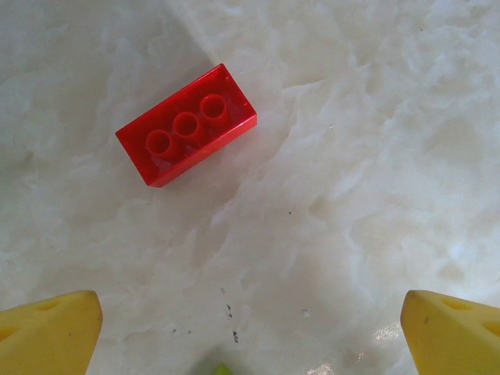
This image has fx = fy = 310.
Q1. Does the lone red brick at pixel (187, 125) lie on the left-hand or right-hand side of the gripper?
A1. left

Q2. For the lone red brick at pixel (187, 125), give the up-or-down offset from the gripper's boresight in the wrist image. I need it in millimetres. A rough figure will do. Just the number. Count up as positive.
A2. 35

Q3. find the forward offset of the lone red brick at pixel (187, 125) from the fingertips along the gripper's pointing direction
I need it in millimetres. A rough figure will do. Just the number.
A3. 86

